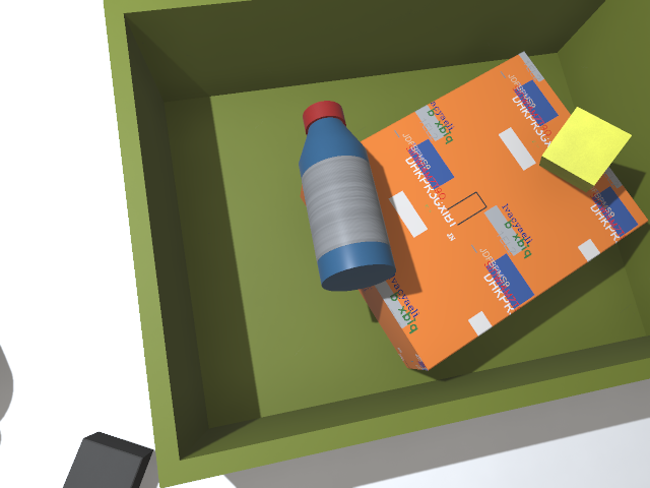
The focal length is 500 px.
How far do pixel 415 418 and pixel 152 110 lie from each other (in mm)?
283

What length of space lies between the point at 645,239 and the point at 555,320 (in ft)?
0.325

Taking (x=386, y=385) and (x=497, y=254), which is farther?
(x=386, y=385)

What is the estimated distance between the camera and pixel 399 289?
14.06 inches

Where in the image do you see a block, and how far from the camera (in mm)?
(583,149), 342 mm

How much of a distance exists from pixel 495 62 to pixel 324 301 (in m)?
0.282

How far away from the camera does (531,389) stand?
0.293 m

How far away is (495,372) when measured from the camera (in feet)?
1.247

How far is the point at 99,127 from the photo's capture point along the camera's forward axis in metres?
0.427

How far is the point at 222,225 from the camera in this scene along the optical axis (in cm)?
41.6

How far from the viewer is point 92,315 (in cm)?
39.4

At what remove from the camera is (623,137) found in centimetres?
33.4

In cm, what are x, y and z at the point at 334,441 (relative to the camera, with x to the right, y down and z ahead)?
(0.5, 11.0, 27.7)

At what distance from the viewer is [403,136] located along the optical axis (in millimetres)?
383

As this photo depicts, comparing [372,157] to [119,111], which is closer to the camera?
[119,111]

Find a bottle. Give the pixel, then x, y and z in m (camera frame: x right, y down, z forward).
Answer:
[342, 203], at (0.011, -0.025, 0.309)

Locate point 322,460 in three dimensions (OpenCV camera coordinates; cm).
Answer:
(-0.2, 16.8, 38.6)

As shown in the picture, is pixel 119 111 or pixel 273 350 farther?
pixel 273 350

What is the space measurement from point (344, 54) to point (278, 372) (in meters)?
0.268

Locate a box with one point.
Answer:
(481, 211)
